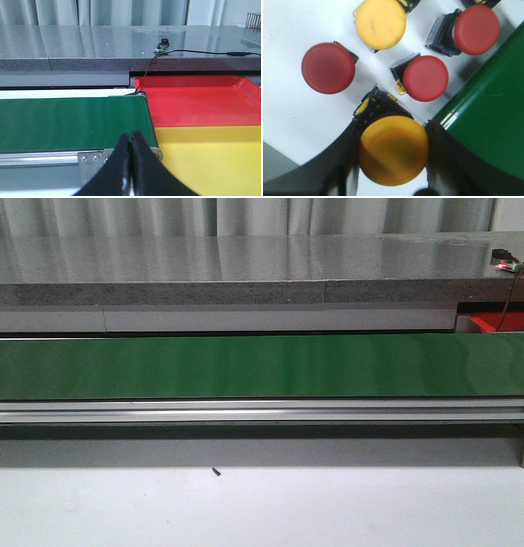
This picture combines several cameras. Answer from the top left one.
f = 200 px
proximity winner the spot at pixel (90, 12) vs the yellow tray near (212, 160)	yellow tray near (212, 160)
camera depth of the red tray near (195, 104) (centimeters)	51.6
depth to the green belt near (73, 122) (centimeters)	32.7
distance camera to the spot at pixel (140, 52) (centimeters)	60.6
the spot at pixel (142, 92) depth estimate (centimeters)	42.0
